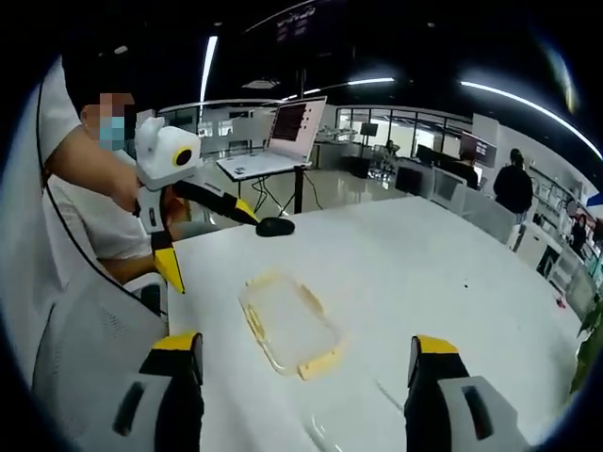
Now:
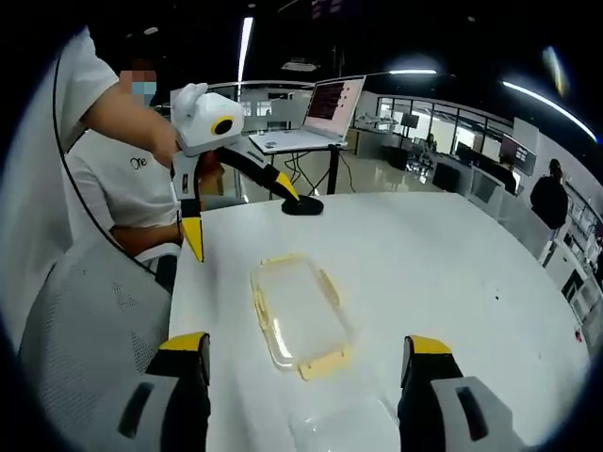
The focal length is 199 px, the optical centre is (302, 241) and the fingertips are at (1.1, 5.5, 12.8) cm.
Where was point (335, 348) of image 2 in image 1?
[327, 349]
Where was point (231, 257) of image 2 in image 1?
[213, 283]
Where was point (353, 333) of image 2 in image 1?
[341, 335]
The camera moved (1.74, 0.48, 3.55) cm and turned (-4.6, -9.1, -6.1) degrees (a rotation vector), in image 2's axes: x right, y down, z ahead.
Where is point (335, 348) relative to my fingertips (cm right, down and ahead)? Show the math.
Match in image 1: (327, 349)
Lens distortion: too large to triangulate
Depth by eye ≈ 21.5 cm
Right of the camera ≈ 4.0 cm
Down from the camera ≈ 13.1 cm
Offset = (right, down, depth) - fingertips = (4.0, 13.1, 21.5) - (1.1, 5.5, 12.8) = (2.9, 7.6, 8.7) cm
Is that point where the fingertips would close? no
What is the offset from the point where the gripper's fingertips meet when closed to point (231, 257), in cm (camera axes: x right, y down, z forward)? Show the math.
Match in image 1: (213, 283)
Lens distortion: too large to triangulate
Depth by eye ≈ 33.9 cm
Right of the camera ≈ -12.7 cm
Down from the camera ≈ 2.9 cm
Offset = (right, down, depth) - fingertips = (-12.7, 2.9, 33.9) - (1.1, 5.5, 12.8) = (-13.8, -2.6, 21.1) cm
Is that point where the fingertips would close? no
